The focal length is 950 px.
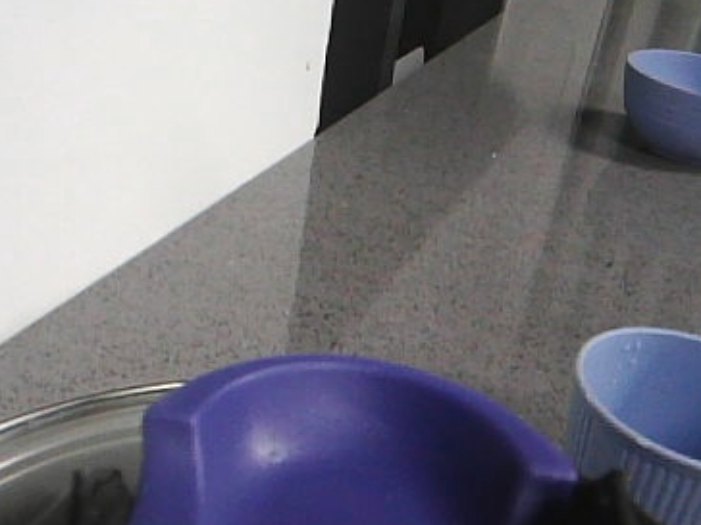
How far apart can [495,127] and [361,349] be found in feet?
1.334

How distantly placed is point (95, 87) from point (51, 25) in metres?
0.049

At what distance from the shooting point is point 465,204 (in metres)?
0.699

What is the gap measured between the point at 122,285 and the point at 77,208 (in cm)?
5.3

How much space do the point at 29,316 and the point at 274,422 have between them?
0.394 m

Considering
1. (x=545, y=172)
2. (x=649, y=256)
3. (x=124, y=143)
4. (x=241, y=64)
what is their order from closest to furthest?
(x=124, y=143)
(x=241, y=64)
(x=649, y=256)
(x=545, y=172)

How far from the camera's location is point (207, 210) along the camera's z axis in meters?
0.622

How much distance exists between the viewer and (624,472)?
1.032 feet

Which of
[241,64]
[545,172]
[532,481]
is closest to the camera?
[532,481]

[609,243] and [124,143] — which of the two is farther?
[609,243]

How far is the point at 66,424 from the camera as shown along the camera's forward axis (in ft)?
0.811

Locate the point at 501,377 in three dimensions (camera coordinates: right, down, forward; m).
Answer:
(0.081, 0.062, 0.505)

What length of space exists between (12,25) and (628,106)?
59.3cm

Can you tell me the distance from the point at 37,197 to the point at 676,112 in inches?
21.79

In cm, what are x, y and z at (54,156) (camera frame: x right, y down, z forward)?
(-14.3, -5.1, 46.3)

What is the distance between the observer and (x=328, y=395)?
13.0 cm

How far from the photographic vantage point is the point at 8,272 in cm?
45.9

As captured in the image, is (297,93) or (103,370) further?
(297,93)

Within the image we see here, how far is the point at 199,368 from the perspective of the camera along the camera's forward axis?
471mm

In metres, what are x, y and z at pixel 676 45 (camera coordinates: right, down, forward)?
(0.437, -0.291, 1.279)

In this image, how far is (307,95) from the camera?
0.733m

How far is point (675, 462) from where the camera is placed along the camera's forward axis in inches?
11.76
